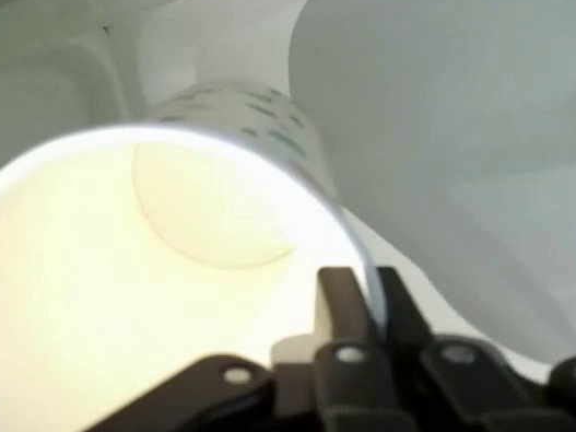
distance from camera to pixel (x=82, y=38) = 406 millimetres
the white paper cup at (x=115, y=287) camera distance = 216 millimetres
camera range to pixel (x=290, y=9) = 338 millimetres
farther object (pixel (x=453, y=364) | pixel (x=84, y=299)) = Pixel (x=84, y=299)
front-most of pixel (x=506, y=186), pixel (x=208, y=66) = Pixel (x=506, y=186)
